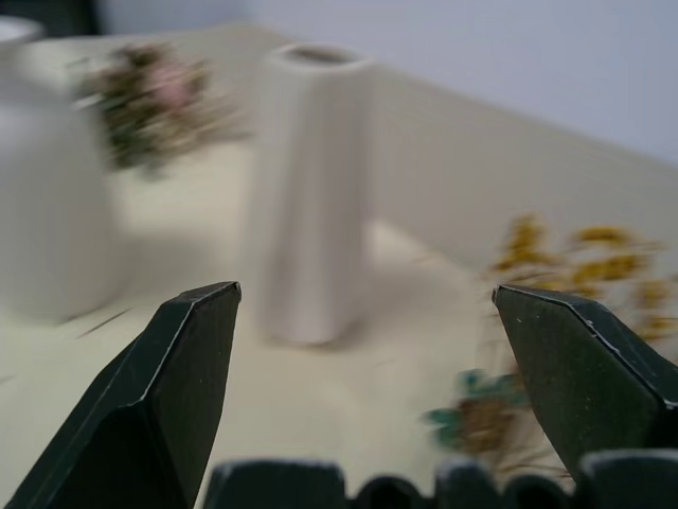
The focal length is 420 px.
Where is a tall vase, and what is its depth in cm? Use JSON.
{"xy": [315, 191], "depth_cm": 19.0}
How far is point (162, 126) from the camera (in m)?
0.395
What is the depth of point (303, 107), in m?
0.176
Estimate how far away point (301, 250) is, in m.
0.206
